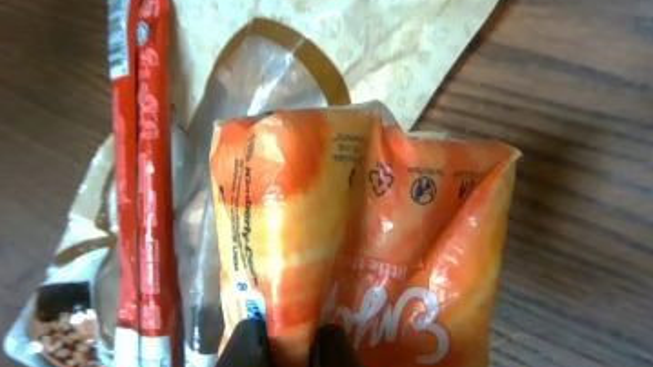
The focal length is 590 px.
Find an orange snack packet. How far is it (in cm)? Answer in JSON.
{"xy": [364, 206], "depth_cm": 9.9}
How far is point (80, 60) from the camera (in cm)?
27.4
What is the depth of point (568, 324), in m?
0.148
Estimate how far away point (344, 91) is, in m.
0.159
